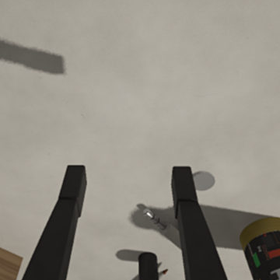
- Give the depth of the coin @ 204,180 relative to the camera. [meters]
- about 0.274 m
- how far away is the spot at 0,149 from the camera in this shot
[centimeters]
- about 25.0 cm
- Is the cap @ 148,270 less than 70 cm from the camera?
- yes
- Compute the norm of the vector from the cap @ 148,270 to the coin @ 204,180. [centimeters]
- about 11.5 cm
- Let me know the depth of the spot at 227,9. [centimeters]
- about 18.9 cm
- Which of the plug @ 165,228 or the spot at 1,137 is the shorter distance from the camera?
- the spot at 1,137
